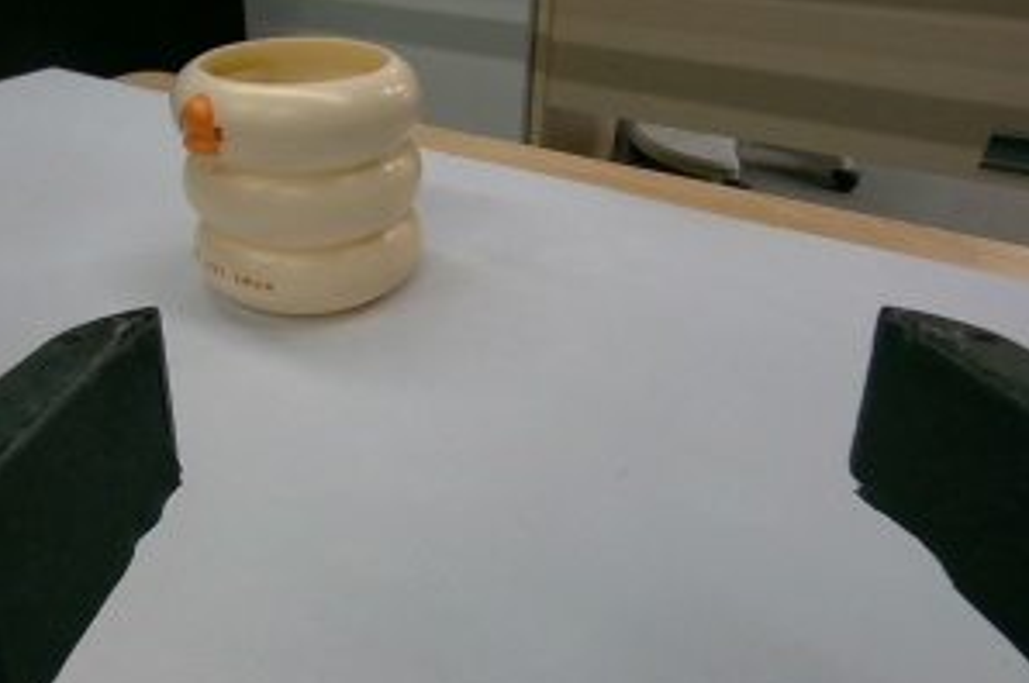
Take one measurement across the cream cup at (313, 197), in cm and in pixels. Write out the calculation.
Actual size ≈ 9.2 cm
Opposite edges: (193, 205), (417, 191)
Size in pixels = √((417 − 193)² + (205 − 191)²) = 224 px
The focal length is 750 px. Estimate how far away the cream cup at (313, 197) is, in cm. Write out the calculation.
Distance = focal length × actual size ÷ size in pixels = 750 × 9.2 ÷ 224 = 30.8 cm
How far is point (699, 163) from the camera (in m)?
1.898
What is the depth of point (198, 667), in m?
0.185
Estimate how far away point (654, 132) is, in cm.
198.6
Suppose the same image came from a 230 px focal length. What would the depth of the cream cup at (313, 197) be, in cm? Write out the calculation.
Distance = focal length × actual size ÷ size in pixels = 230 × 9.2 ÷ 224 = 9.4 cm
